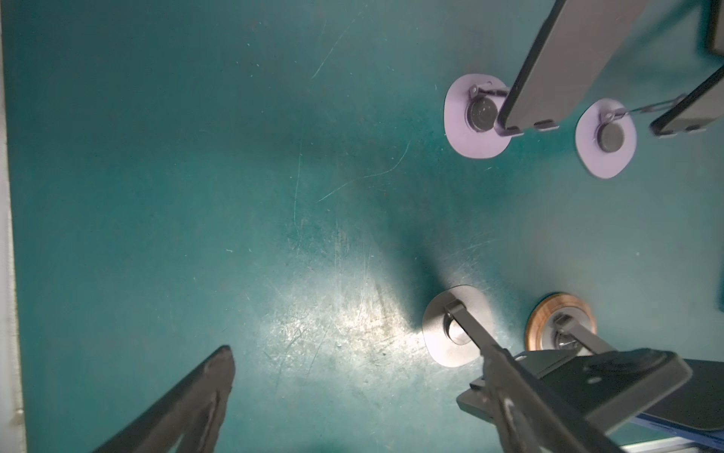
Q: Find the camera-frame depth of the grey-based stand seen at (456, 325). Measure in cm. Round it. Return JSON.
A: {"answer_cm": 27}
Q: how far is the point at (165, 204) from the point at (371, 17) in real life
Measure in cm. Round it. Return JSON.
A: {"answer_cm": 25}
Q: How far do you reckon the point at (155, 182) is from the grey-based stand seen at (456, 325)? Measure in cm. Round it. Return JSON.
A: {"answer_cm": 31}
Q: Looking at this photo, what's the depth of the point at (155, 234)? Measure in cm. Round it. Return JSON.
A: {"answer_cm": 22}
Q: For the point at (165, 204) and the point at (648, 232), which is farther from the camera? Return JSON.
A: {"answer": "point at (648, 232)"}
